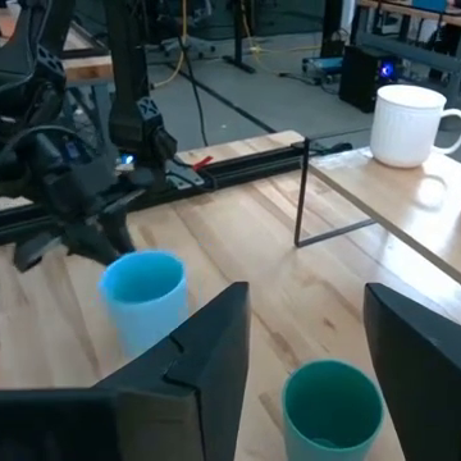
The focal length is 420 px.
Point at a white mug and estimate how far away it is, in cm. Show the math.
Position in the image: (410, 113)
Opposite edges: (414, 167), (424, 89)
Size in pixels = sqrt((424 - 414)^2 + (167 - 89)^2) = 79 px
Real size ≈ 10.1 cm
Depth = focal length * real size / size in pixels = 420 * 10.1 / 79 = 53.7 cm
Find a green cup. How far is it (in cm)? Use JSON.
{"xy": [333, 401], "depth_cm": 35.8}
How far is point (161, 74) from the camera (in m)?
4.260
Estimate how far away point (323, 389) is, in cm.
35.6
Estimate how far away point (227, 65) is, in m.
4.631
